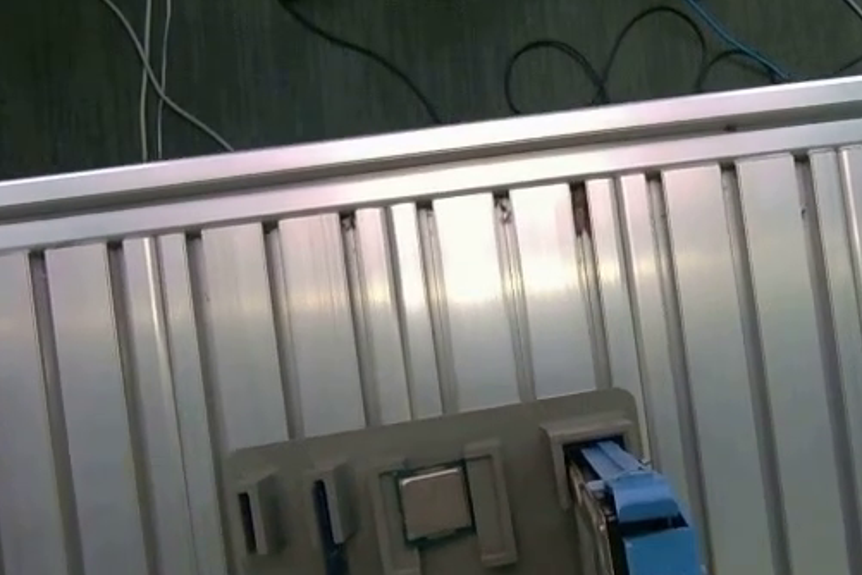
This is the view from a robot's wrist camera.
the holder at pixel (503, 446) is the destination; in depth from the camera, the disk goes farther
toward the disk, the camera-relative depth direction for the square chip: closer
Left/right direction to push the disk to the square chip: left.
The side of the image the disk must move toward to reach the holder at pixel (503, 446) is the left.
